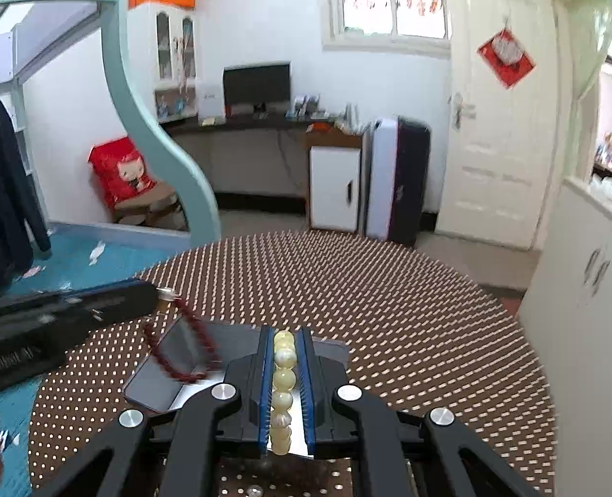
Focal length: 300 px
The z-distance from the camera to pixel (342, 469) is 0.178 m.
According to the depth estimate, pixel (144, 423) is 0.057 m from the camera.
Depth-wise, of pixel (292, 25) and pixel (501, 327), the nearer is pixel (501, 327).
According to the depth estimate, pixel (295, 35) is 1.738 m from the camera.
